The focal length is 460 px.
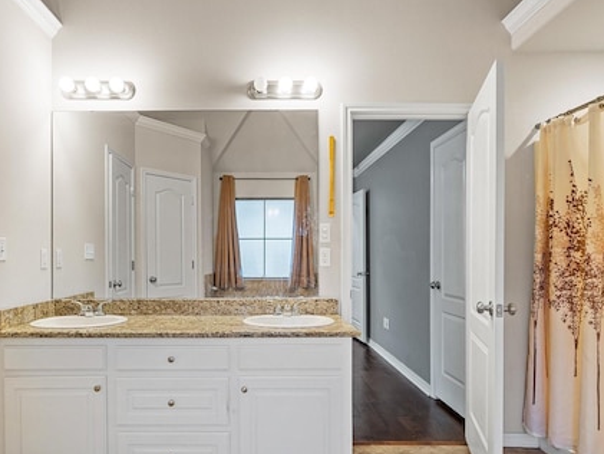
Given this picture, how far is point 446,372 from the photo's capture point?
3462 mm

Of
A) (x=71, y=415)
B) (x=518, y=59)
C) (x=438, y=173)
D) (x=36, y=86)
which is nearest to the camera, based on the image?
(x=71, y=415)

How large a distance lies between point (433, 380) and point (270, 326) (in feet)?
6.66

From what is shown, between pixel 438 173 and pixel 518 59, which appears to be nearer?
pixel 518 59

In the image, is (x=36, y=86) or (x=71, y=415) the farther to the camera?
(x=36, y=86)

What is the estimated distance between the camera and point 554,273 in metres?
2.57

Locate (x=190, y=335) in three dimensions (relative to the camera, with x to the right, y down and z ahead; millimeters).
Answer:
(-513, 495, 2027)

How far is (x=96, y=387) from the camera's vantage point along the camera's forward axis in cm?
198

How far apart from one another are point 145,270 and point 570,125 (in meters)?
2.36

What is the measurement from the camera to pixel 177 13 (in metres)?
2.63

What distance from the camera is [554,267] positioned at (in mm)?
2570

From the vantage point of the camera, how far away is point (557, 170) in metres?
2.59

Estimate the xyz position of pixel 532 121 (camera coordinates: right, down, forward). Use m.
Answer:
(1.29, -0.59, 2.82)

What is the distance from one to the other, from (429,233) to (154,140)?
2346 millimetres

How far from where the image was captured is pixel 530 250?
280 cm

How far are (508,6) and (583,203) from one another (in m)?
1.20

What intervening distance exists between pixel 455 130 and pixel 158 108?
1.97 metres

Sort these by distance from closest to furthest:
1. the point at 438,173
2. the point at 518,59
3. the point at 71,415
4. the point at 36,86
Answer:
the point at 71,415 < the point at 36,86 < the point at 518,59 < the point at 438,173

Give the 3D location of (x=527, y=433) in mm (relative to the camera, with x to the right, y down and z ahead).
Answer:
(1285, 1196, 2783)

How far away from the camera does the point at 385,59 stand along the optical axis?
2.74 m

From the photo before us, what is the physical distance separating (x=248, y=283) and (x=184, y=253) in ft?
1.34

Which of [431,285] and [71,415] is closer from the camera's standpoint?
[71,415]

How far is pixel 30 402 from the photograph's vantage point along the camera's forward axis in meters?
1.95
